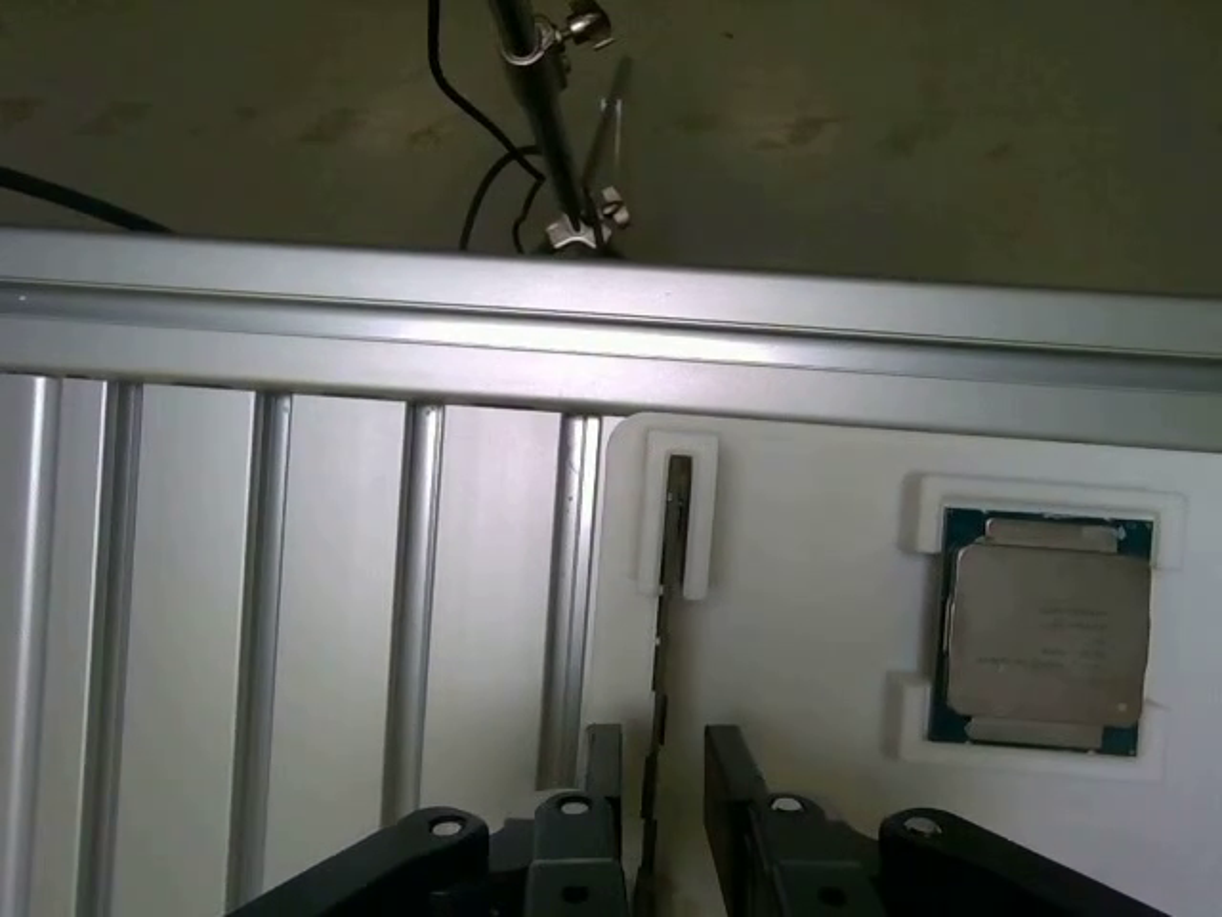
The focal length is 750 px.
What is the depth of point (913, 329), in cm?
18.4
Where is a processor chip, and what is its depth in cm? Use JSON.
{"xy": [1045, 593], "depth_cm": 16.3}
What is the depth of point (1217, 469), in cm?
17.5
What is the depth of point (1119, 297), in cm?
18.2
